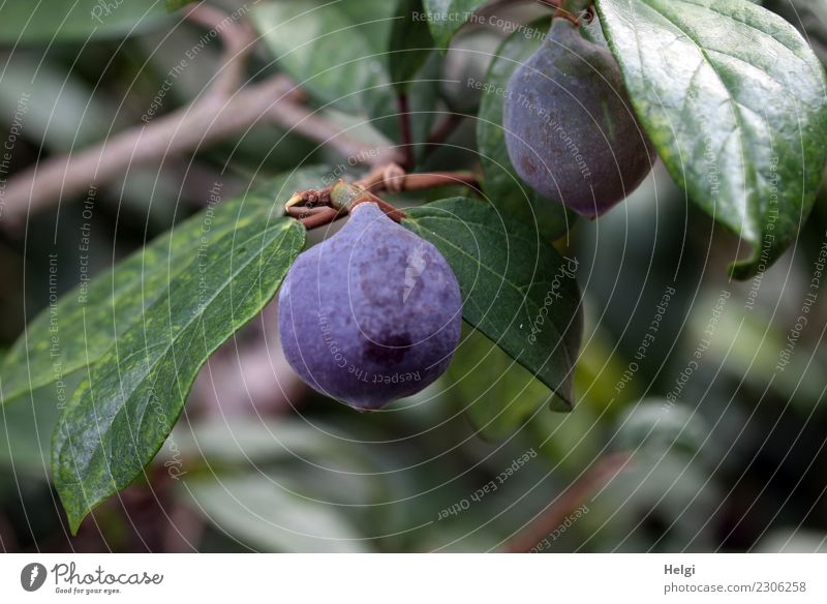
Q: Estimate the ripe fig at <369, 311>'s real width, not how big it looks in the image. (in centimeters) Roughly is fine.
A: 4 cm
Q: What's the depth to the ripe fig at <369, 311>? (in centimeters) Roughly is fine.
A: 29 cm
Q: Estimate the camera's range to the leaf with spots at <164, 360>. (in centimeters) Roughly is fine.
A: 32 cm
